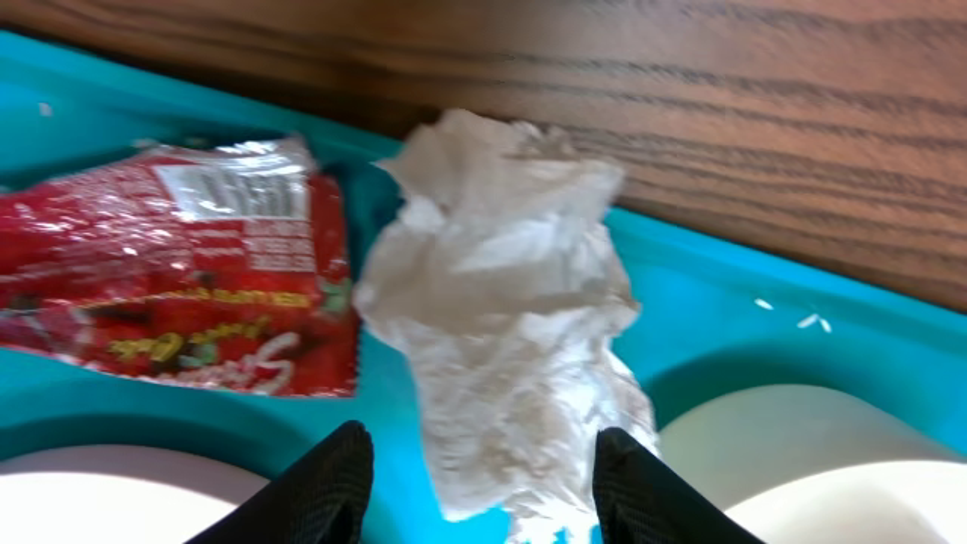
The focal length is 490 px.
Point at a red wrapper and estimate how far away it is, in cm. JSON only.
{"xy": [176, 263], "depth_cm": 12.3}
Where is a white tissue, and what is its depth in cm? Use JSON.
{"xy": [494, 295], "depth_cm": 10.9}
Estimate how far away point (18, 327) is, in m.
0.12
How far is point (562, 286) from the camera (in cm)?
11.1
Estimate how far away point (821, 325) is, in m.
0.15
